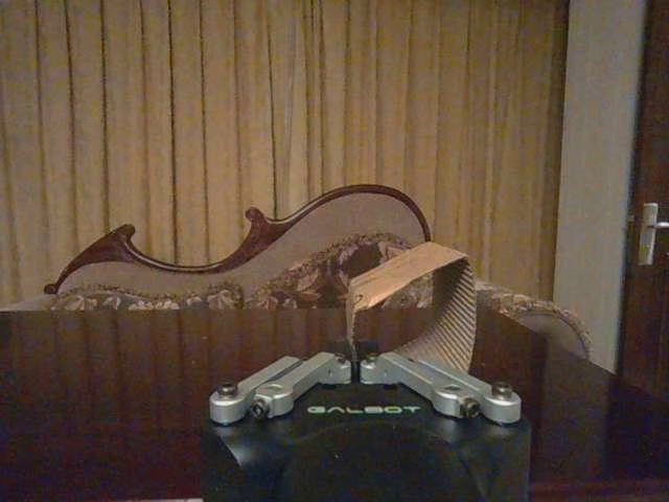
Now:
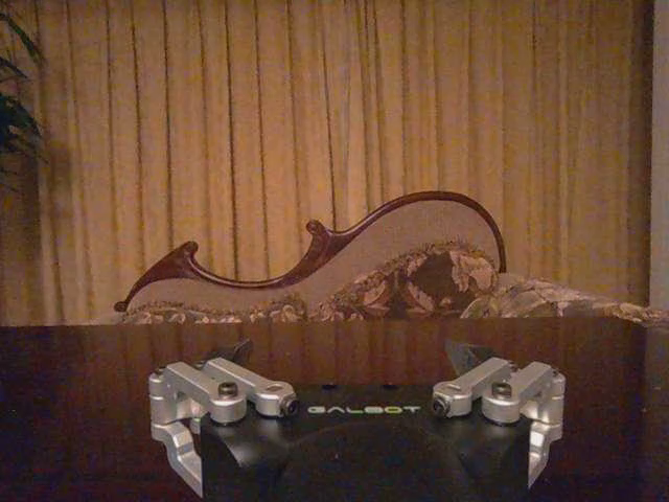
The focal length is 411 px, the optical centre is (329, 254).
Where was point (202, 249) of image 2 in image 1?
[139, 232]
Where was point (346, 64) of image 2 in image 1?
[291, 54]
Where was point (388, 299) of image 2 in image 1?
[320, 286]
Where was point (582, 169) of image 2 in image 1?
[506, 170]
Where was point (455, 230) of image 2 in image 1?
[386, 223]
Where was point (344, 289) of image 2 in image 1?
[279, 275]
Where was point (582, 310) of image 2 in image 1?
[485, 298]
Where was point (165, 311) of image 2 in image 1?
[99, 294]
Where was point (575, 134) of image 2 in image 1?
[501, 137]
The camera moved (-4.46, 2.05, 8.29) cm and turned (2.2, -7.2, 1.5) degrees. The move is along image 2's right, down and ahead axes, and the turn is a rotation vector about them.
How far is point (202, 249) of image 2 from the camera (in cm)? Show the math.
In image 1: (139, 232)
Lens distortion: small
With the camera's turn undone = (139, 232) rotated by (-2.2, 7.2, -1.5) degrees = (198, 253)
Disparity in x = 198 − 202 = -4 px, too small to triangulate
Depth ≈ 233.6 cm
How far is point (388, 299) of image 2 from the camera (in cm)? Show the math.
In image 1: (320, 286)
Lens distortion: small
With the camera's turn undone = (320, 286) rotated by (-2.2, 7.2, -1.5) degrees = (373, 302)
Disparity in x = 373 − 388 = -15 px
Pixels from centre = 373 − 329 = 44 px
Depth = (focal length × move right − pixels from centre × move ahead) / disparity = (411 × (-4.46) − 44 × 8.29) / (-15) = (-1833.06 − 364.76) / (-15) = -2197.82 / (-15) = 146.5 cm
